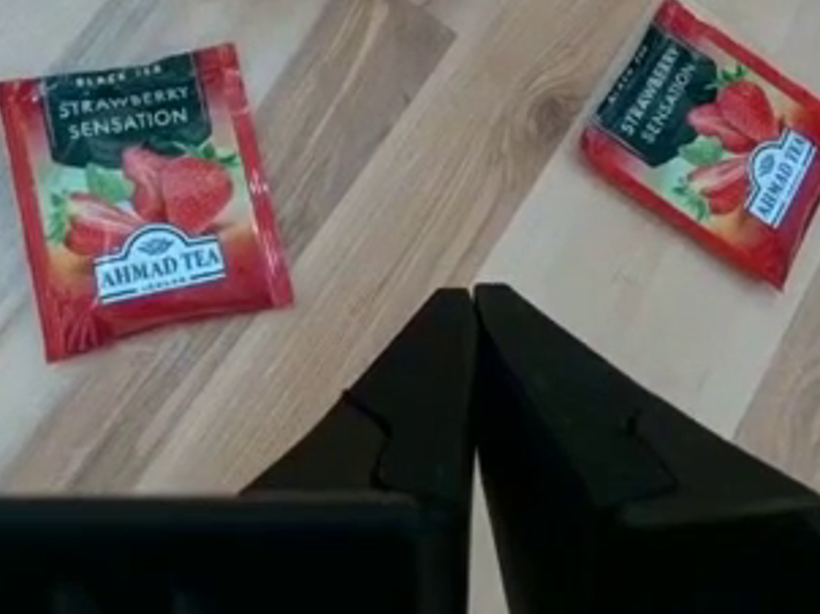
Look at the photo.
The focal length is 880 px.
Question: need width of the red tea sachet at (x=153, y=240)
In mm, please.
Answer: around 62 millimetres

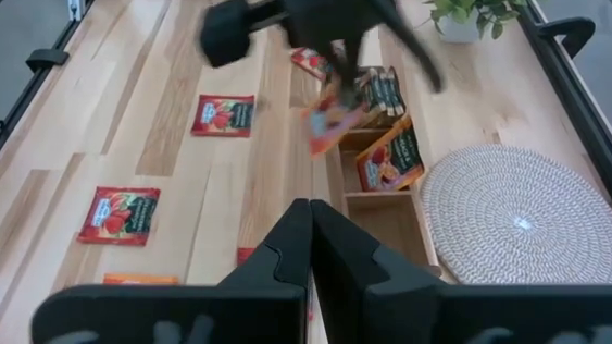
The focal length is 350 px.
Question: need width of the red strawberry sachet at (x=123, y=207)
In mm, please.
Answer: around 71 millimetres

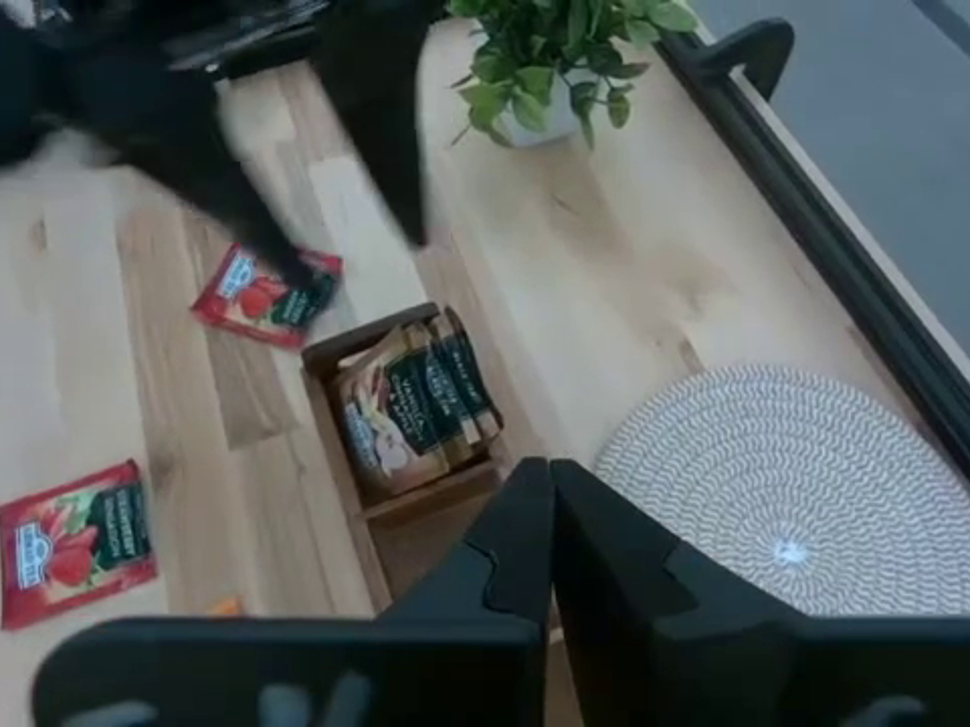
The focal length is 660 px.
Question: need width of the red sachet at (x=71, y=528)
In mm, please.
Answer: around 73 millimetres

